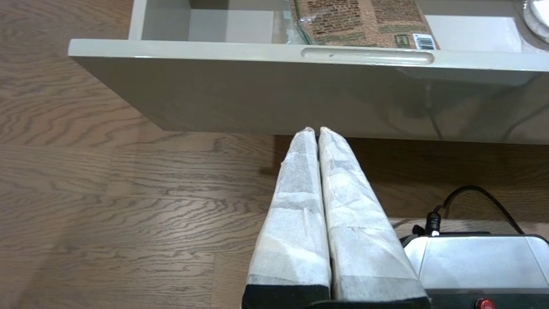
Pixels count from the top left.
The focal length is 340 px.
- Find the distance between the surface at (388, 51) and the camera.
- 0.321 meters
- what depth is the surface at (30, 269) at
- 0.893 meters
- Between the surface at (413, 18) and the surface at (483, 259), how far is it?
- 0.441 meters
- Which is the closer of the two, the surface at (146, 257) or the surface at (352, 96)?
- the surface at (352, 96)
- Quick one: the surface at (413, 18) or the surface at (486, 7), which is farther out from the camera?
- the surface at (486, 7)
